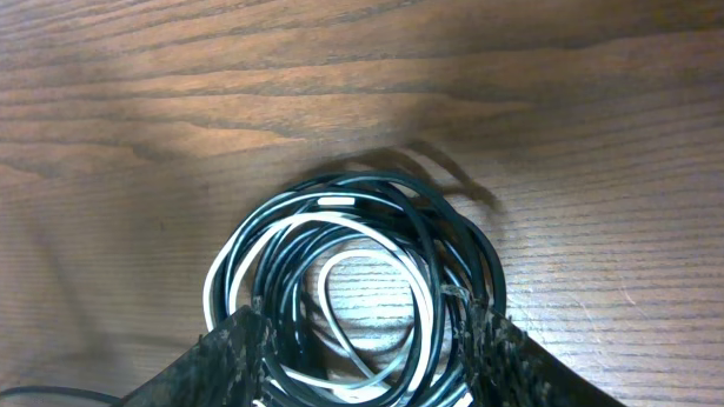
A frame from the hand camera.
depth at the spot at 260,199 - 7.7 inches
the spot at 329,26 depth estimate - 7.0 inches
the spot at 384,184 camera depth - 6.2 inches
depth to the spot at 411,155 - 6.8 inches
